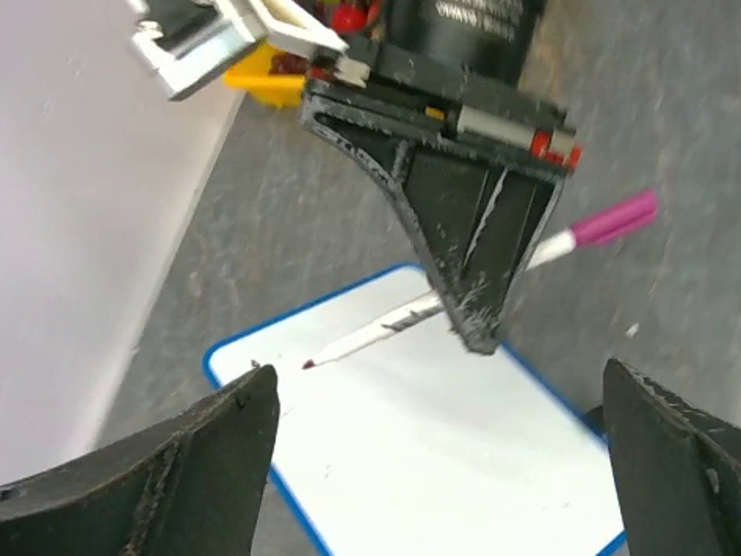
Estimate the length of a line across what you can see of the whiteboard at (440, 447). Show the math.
Physical size ≈ 20.7 cm
Endpoints: (309, 533), (542, 382)
Size in the image = √((542 - 309)² + (533 - 382)²) = 278 px
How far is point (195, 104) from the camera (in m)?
0.774
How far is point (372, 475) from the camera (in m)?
0.414
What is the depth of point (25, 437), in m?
0.650
